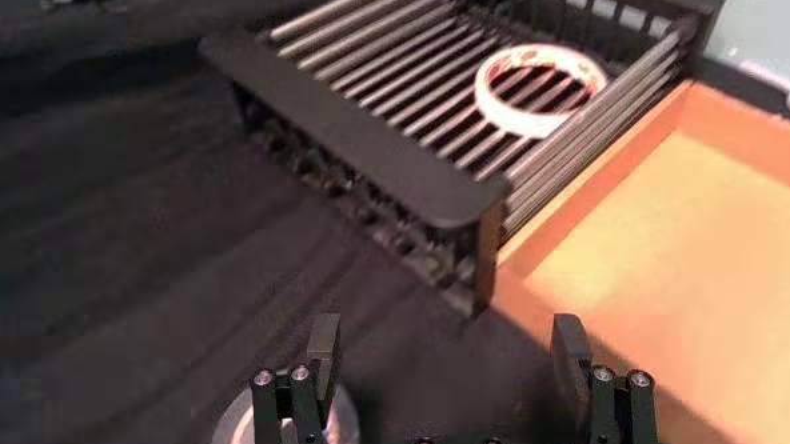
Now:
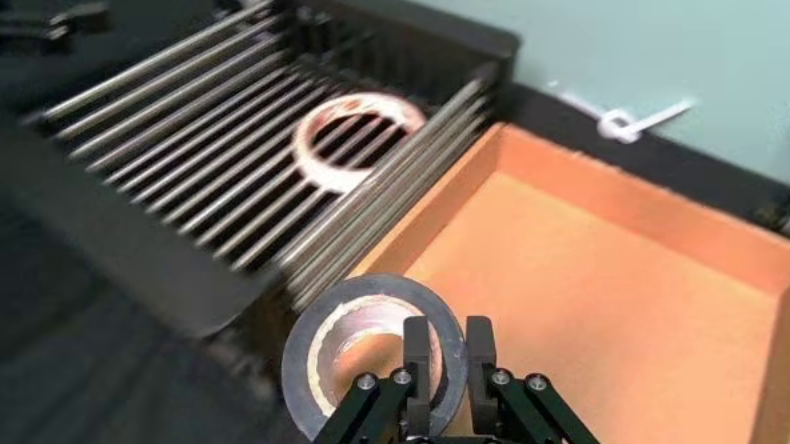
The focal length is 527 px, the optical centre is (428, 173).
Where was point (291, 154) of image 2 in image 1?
[471, 95]
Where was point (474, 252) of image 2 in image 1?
[655, 204]
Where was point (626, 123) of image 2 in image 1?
out of view
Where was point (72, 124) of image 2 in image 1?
[289, 46]
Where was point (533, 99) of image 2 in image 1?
[708, 66]
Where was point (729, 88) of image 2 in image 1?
out of view
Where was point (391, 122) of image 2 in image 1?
[566, 74]
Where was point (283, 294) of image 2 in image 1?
[504, 206]
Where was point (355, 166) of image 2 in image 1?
[536, 110]
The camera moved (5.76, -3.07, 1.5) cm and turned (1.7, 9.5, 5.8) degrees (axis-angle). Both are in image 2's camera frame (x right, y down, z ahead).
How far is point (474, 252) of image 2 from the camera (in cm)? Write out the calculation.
Match in image 1: (655, 204)
Lens distortion: small
Corrected for the turn = (655, 204) rotated by (-1.7, -9.5, -5.8) degrees = (560, 200)
Parallax in x = 560 - 474 = 86 px
Pixels from centre = 560 - 428 = 132 px
Depth = (focal length * move right - pixels from centre * move ahead) / parallax = (527 * 5.76 - 132 * 1.5) / 86 = (3035.52 - 198) / 86 = 2837.52 / 86 = 33.0 cm
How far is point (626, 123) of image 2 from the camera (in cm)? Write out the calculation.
Match in image 1: out of view, so can't triangulate
Depth by eye ~ 40.4 cm
